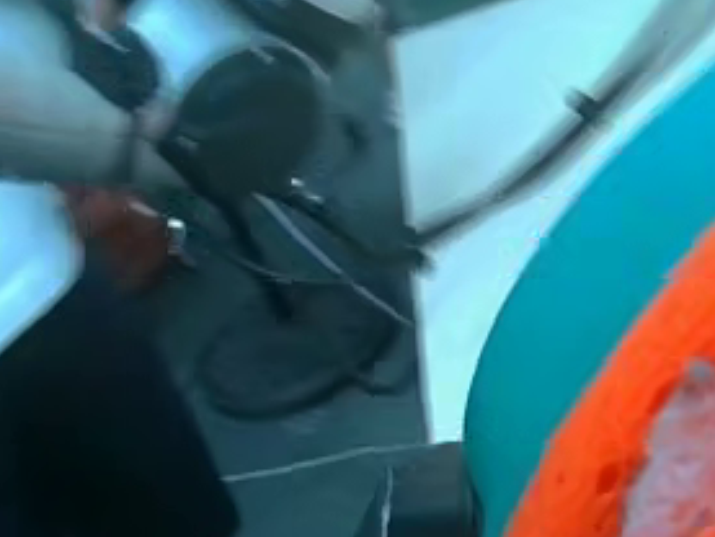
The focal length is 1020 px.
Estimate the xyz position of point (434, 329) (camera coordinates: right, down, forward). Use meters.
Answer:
(0.041, 0.032, 0.530)

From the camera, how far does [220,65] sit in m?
0.362

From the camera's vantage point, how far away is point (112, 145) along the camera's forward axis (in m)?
0.359

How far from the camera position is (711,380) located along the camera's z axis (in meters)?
0.063

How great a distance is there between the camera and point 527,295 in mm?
85

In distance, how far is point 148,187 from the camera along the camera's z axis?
14.73 inches

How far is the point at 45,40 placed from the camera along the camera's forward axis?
34.3 cm

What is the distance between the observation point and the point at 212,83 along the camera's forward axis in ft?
1.188

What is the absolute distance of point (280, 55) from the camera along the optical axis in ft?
1.205

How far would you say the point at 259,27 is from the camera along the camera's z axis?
36.7 cm
